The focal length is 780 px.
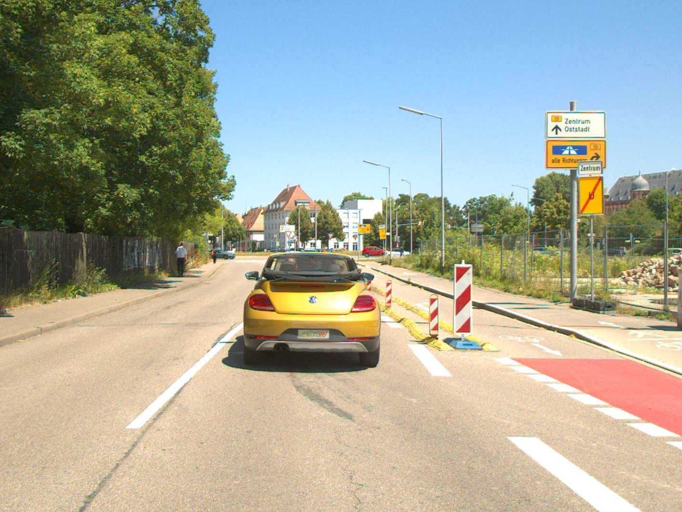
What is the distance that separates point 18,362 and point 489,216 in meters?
50.9

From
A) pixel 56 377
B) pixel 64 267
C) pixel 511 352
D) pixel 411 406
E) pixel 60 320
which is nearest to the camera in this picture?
pixel 411 406

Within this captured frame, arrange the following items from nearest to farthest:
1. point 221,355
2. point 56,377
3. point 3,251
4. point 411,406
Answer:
point 411,406, point 56,377, point 221,355, point 3,251

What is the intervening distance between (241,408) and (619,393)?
14.2ft

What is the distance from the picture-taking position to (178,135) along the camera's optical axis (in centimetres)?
2743

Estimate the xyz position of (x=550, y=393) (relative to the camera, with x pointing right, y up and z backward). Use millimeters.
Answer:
(2315, -1452, -8748)

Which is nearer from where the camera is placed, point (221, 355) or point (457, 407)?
point (457, 407)

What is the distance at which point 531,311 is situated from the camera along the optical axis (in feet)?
64.7

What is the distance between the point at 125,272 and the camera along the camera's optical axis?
29.1 meters

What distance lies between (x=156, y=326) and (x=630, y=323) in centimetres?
969

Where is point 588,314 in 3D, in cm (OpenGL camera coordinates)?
(582, -131, -1864)

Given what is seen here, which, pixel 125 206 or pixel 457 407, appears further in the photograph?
pixel 125 206

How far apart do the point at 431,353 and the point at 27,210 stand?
17843mm

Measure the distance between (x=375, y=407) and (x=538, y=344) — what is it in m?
6.10

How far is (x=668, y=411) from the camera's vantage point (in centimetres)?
791

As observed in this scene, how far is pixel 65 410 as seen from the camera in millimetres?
7444

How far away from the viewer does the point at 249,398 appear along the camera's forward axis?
804cm

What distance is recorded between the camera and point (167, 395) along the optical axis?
8065 millimetres

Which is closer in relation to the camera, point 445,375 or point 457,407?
point 457,407

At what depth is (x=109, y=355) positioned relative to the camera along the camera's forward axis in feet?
37.4

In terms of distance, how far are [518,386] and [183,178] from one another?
20.6 metres

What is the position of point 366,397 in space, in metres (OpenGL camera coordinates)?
(0.27, -1.42, -8.25)

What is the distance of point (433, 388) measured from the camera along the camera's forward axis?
8849mm
